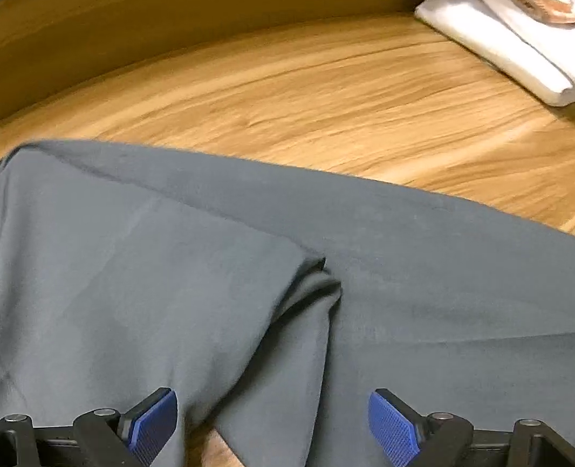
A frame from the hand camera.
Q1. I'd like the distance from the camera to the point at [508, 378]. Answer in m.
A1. 0.191 m

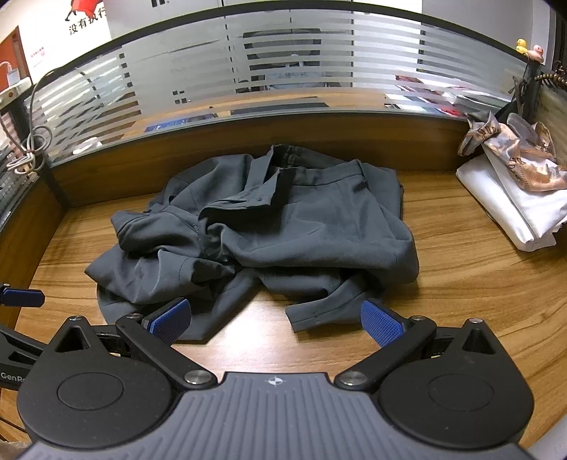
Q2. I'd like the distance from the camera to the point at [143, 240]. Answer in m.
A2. 0.360 m

